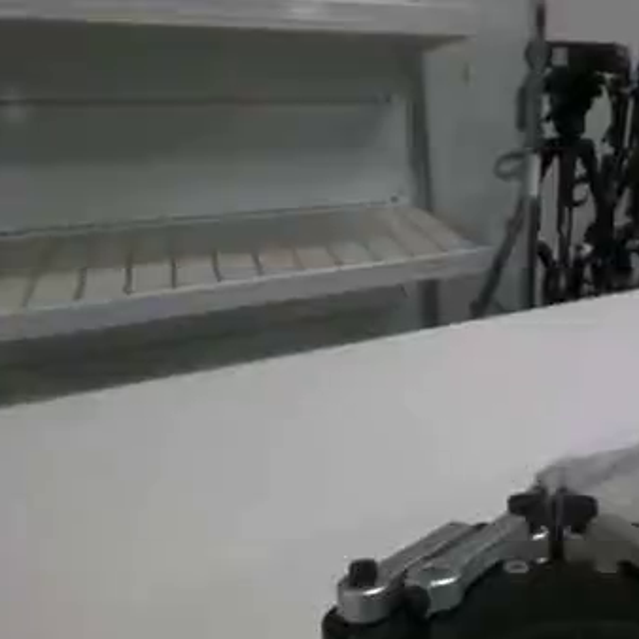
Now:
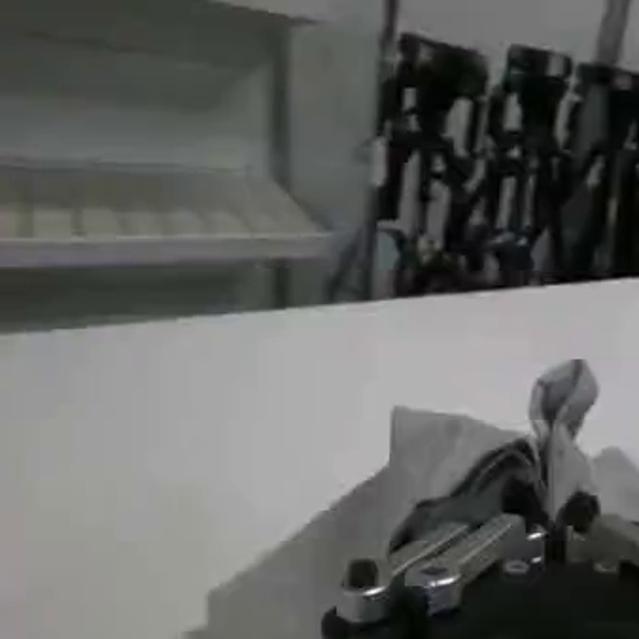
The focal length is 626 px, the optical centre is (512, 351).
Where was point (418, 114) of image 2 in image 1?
[555, 120]
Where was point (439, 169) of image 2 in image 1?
[580, 173]
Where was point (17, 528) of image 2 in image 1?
[296, 551]
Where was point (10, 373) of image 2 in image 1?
[247, 400]
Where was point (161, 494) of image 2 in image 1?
[420, 511]
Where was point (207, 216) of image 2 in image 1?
[367, 245]
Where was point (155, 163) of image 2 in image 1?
[312, 203]
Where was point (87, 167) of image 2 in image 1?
[255, 214]
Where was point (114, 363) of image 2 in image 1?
[336, 384]
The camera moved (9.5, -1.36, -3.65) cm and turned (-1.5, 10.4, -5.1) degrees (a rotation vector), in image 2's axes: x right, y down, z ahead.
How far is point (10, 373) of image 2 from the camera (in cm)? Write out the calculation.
Match in image 1: (247, 400)
Lens distortion: too large to triangulate
Estimated depth ≈ 47.8 cm
